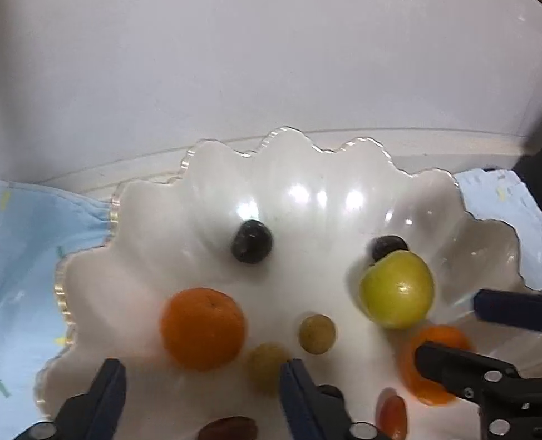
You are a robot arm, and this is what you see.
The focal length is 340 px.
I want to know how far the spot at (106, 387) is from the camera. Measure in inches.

3.3

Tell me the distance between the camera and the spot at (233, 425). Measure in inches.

5.6

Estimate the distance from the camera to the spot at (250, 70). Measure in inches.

8.5

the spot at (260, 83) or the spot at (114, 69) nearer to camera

spot at (114, 69)

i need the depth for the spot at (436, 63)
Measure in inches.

10.0

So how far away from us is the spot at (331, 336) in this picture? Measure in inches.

7.3

